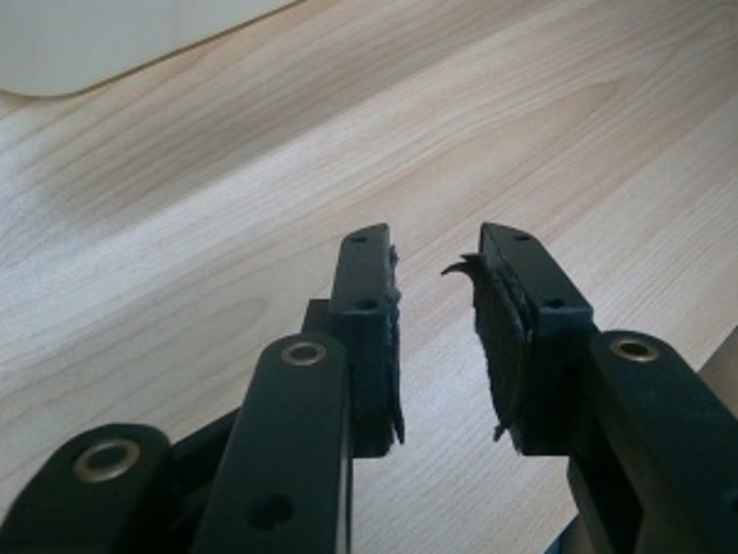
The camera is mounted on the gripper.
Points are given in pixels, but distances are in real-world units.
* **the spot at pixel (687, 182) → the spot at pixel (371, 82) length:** 0.157 m
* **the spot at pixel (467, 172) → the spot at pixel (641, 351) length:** 0.142 m
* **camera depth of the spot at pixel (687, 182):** 0.243 m
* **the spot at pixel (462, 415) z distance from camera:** 0.183 m
